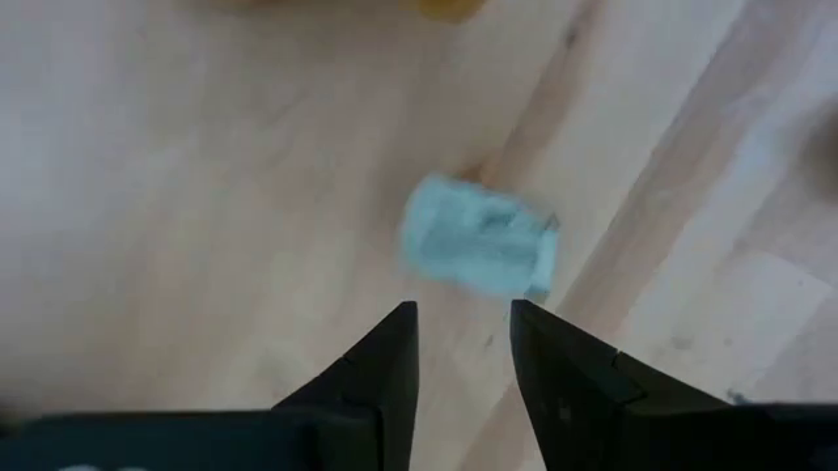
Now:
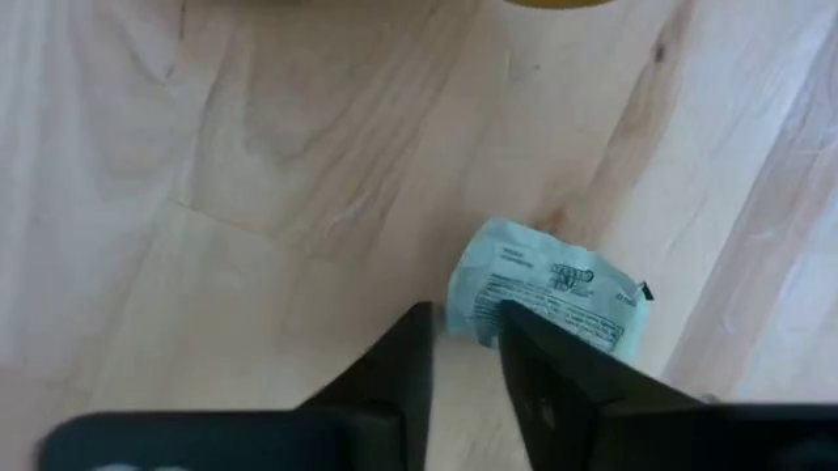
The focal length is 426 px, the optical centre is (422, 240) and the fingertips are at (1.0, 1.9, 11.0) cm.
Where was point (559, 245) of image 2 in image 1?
[485, 194]
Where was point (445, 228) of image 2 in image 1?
[388, 175]
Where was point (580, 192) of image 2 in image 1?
[498, 152]
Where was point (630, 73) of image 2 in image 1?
[544, 57]
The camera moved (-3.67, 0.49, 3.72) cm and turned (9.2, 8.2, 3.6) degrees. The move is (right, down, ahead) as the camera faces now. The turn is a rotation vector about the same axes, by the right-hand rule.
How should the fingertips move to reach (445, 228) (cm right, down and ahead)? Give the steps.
Same point in image 1: (388, 175)
Lens distortion: small
Corrected for the turn = (388, 175) rotated by (-9.2, -8.2, -3.6) degrees = (324, 248)
Shift in x = 324 - 445 = -121 px
Pixels from centre = 324 - 422 = -98 px
Depth = (focal length × move right - pixels from centre × move ahead) / shift = (426 × (-3.67) - (-98) × 3.72) / (-121) = (-1563.42 - (-364.56)) / (-121) = -1198.86 / (-121) = 9.9 cm
Right of the camera = (x - centre x) × depth / focal length = (445 - 422) × 9.9 / 426 = 0.5 cm
Down from the camera = (y - centre y) × depth / focal length = (228 - 240) × 9.9 / 426 = -0.3 cm
From the fingertips = (right, down, depth) - fingertips = (0.5, -0.3, 9.9) - (1.0, 1.9, 11.0) = (-0.5, -2.2, -1.1) cm
Between the fingers? no
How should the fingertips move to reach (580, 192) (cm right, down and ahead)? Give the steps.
Same point in image 1: (498, 152)
Lens distortion: small
Corrected for the turn = (498, 152) rotated by (-9.2, -8.2, -3.6) degrees = (432, 220)
Shift in x = 432 - 580 = -148 px
Pixels from centre = 432 - 422 = 10 px
Depth = (focal length × move right - pixels from centre × move ahead) / shift = (426 × (-3.67) - 10 × 3.72) / (-148) = (-1563.42 - 37.2) / (-148) = -1600.62 / (-148) = 10.8 cm
Right of the camera = (x - centre x) × depth / focal length = (580 - 422) × 10.8 / 426 = 4.0 cm
Down from the camera = (y - centre y) × depth / focal length = (192 - 240) × 10.8 / 426 = -1.2 cm
From the fingertips = (right, down, depth) - fingertips = (4.0, -1.2, 10.8) - (1.0, 1.9, 11.0) = (3.0, -3.1, -0.2) cm
Between the fingers? no
